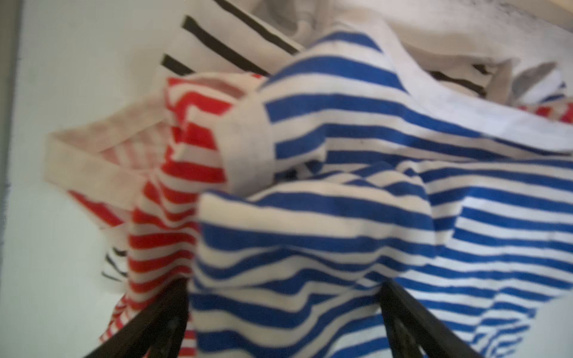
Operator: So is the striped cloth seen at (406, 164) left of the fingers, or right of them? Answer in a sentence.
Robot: Relative to the gripper, the striped cloth seen at (406, 164) is on the right.
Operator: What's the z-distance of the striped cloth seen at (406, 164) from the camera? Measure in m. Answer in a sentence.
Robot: The depth of the striped cloth seen at (406, 164) is 0.086 m.
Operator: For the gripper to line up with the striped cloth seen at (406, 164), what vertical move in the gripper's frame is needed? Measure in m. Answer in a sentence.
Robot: Viewed through the wrist-mounted camera, the striped cloth seen at (406, 164) is displaced vertically from the gripper's boresight by 0.054 m up.
